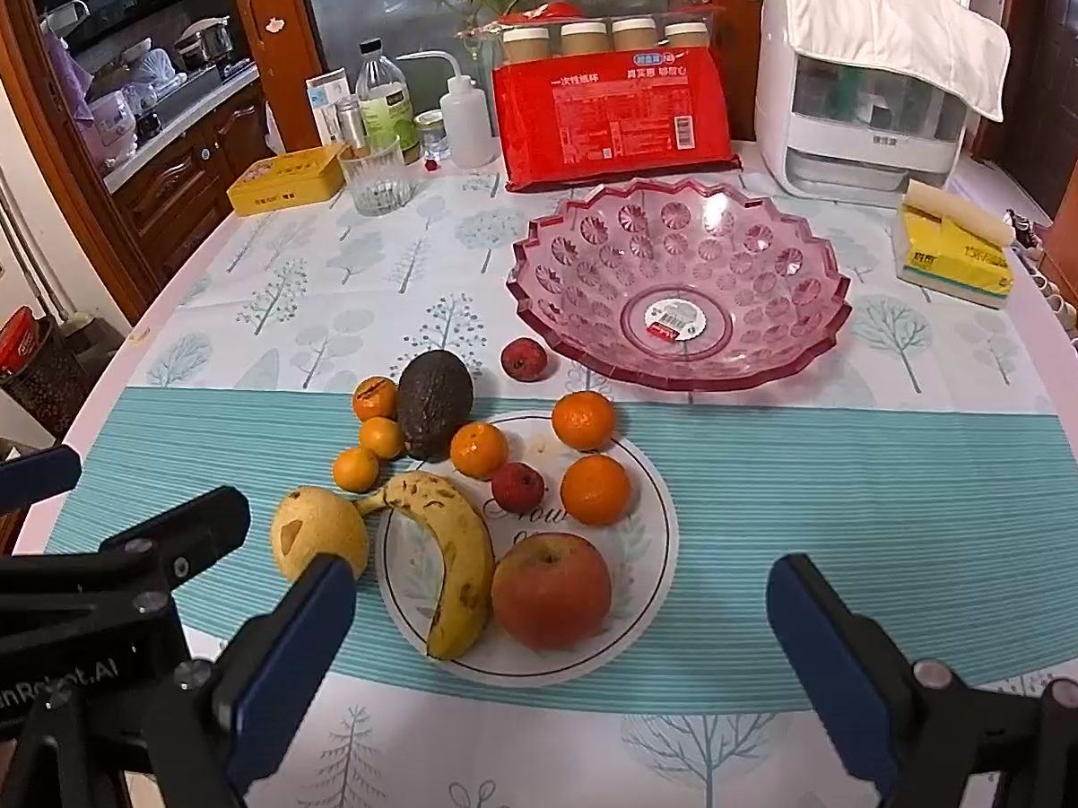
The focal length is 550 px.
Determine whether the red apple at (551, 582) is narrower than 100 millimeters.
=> Yep.
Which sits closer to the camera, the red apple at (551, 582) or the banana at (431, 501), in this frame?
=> The red apple.
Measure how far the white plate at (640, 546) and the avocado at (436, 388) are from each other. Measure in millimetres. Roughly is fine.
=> Approximately 178 millimeters.
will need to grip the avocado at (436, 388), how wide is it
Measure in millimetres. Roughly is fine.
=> Approximately 54 millimeters.
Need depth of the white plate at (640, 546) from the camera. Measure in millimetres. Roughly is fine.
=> Approximately 348 millimeters.
